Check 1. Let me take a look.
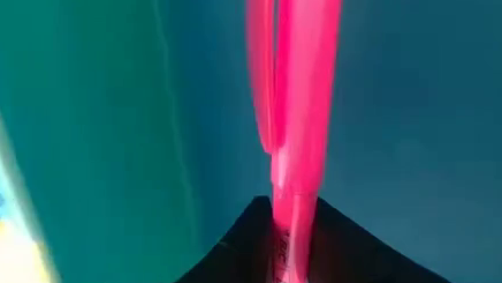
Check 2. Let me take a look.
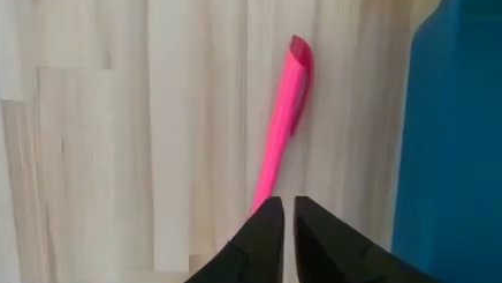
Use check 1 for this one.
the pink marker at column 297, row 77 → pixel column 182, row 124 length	83 mm
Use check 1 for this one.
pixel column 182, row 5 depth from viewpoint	135 mm
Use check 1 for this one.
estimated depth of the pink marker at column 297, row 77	79 mm
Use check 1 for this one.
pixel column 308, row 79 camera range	78 mm
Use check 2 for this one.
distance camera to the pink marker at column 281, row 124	207 mm
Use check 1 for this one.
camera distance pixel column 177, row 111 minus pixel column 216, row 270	87 mm
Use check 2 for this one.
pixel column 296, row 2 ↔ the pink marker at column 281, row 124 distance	66 mm
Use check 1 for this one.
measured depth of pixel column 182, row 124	152 mm
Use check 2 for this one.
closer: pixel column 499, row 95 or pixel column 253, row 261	pixel column 253, row 261
